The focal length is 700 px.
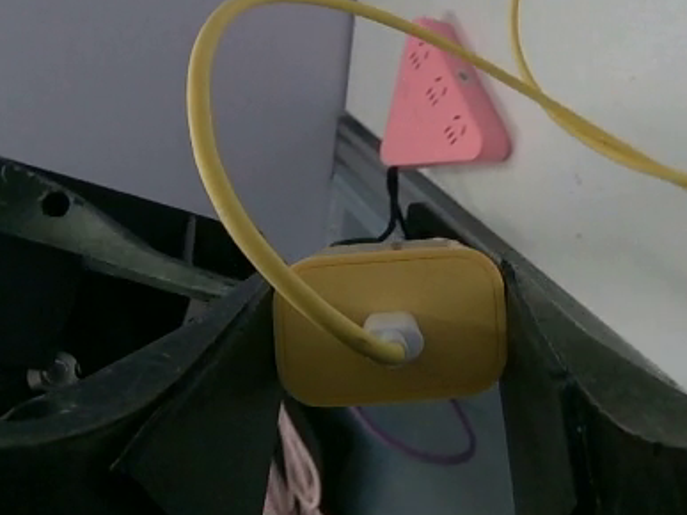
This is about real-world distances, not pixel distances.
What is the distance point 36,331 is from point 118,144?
542mm

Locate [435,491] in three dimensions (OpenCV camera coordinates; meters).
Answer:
(0.096, 0.238, 0.735)

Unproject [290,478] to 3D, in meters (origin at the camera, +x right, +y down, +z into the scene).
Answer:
(-0.072, 0.309, 1.028)

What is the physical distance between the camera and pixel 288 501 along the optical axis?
3.493 feet

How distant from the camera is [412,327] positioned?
12.5 cm

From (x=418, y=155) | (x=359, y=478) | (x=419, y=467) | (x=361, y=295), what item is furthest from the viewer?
(x=359, y=478)

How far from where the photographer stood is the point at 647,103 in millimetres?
410

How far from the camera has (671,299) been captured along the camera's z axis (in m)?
0.417

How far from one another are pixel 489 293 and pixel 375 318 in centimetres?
2.1

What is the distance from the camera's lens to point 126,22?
685mm

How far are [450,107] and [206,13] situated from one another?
30.1 centimetres

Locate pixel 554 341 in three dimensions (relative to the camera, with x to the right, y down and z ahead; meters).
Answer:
(0.030, 0.012, 0.097)

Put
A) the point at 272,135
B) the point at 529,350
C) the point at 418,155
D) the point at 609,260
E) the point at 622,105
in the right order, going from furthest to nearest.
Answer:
1. the point at 272,135
2. the point at 418,155
3. the point at 609,260
4. the point at 622,105
5. the point at 529,350

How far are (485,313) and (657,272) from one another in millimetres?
343

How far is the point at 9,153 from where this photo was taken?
0.706m

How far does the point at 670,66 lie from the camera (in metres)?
0.390

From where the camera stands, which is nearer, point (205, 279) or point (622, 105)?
point (205, 279)

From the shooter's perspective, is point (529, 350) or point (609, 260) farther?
point (609, 260)

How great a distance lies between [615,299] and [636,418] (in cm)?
42.5

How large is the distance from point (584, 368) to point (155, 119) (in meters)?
0.714

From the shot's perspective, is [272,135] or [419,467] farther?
[272,135]

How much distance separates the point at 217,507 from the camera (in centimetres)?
9.8

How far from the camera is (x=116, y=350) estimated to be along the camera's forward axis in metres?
0.259
